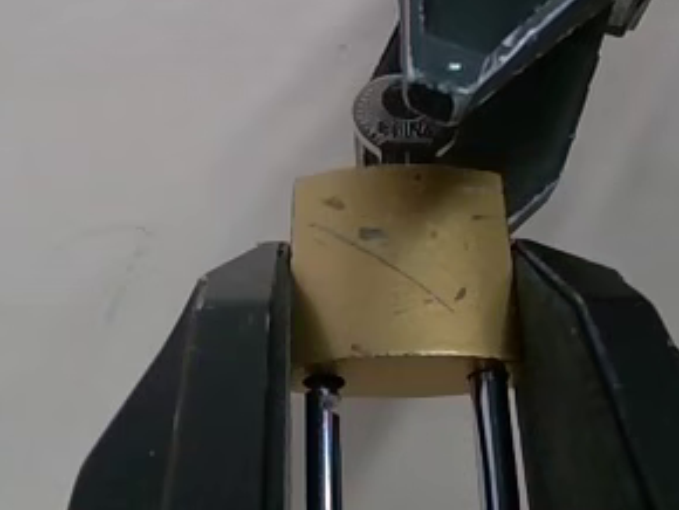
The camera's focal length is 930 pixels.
Q1. Where along the depth axis is pixel (467, 94), counting from the camera? Roughly is fine.
A1. Roughly 9 centimetres.

Q2. I want to know how far pixel (605, 272) is from the camera. Roughly is fine.
A2. 9 centimetres.

Q3. Need the farther of pixel (17, 319) and pixel (279, 73) from the camera.
A3. Pixel (279, 73), I'd say.

Q4. What's the distance to pixel (324, 284) from the camera position? Roughly is fine.
A4. It's about 9 centimetres away.

Q5. Is the distance from the camera to pixel (118, 263) greater than the distance to pixel (321, 480)? Answer yes or no.
A5. yes

Q6. How far apart, point to point, are pixel (17, 319) and pixel (118, 263)? Roughly is fine.
A6. About 3 centimetres.

